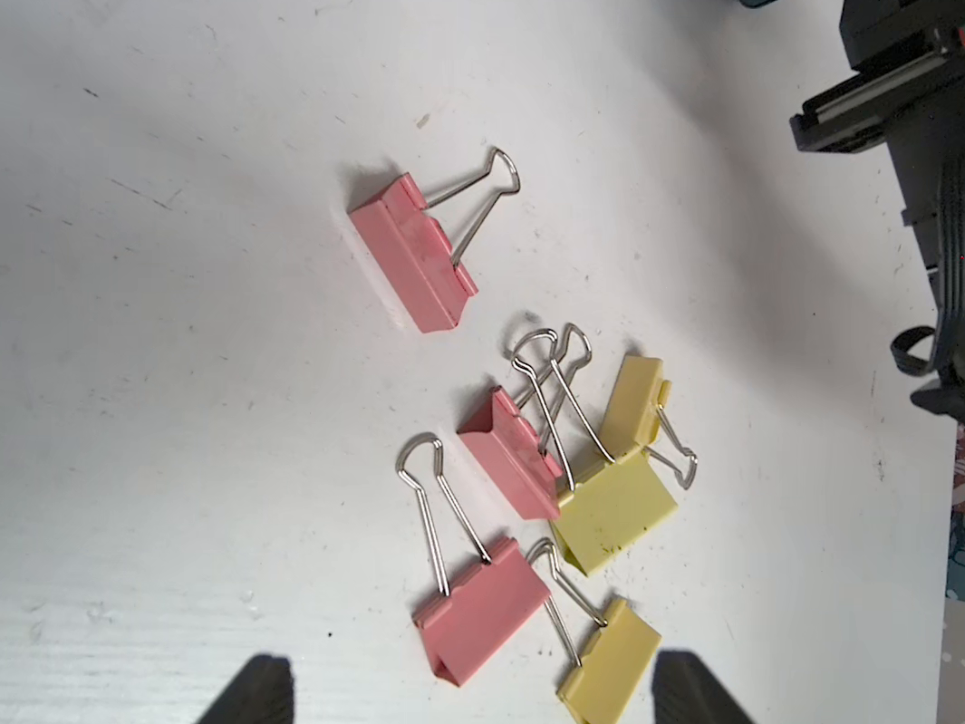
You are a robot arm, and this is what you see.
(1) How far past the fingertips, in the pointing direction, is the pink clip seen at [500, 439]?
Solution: approx. 5.2 inches
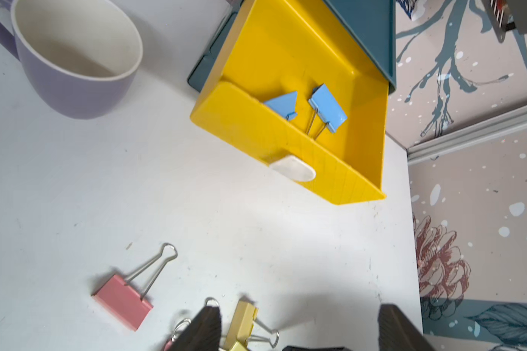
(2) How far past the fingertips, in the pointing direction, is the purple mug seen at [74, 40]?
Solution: approx. 8.5 inches
